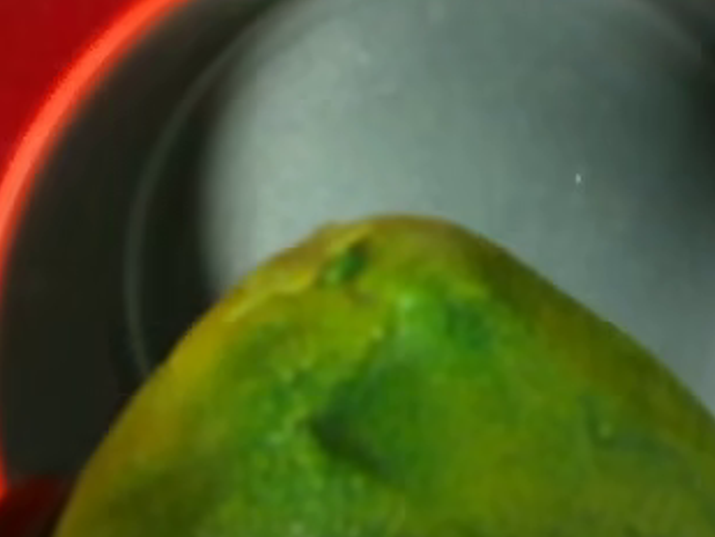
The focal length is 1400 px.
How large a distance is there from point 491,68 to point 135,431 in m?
0.174

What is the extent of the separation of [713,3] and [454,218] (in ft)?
0.224

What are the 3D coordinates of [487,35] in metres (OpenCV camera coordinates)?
(0.024, -0.043, 0.258)

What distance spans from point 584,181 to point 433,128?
0.030m

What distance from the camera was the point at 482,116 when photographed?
0.858 ft

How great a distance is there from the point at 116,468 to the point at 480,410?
26 mm

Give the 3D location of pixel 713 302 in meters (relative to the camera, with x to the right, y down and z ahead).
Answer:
(0.068, 0.006, 0.266)

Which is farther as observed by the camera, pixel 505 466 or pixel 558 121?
pixel 558 121

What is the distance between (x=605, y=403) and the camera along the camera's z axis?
0.090 metres

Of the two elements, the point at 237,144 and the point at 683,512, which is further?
the point at 237,144

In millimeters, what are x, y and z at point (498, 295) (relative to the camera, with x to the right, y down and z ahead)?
(9, 2, 92)

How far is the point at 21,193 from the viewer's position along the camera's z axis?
205mm

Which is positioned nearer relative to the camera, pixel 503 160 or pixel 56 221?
pixel 56 221

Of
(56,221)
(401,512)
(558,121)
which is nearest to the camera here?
(401,512)

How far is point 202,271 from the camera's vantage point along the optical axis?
27.0cm

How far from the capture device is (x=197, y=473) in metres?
0.089

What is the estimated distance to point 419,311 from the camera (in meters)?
0.089

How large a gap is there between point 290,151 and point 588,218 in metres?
0.058

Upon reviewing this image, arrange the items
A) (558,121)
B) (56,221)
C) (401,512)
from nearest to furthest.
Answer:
(401,512) < (56,221) < (558,121)

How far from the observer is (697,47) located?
255mm

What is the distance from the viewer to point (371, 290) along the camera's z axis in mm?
91

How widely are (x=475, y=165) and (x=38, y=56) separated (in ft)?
0.278

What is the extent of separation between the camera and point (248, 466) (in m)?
0.087
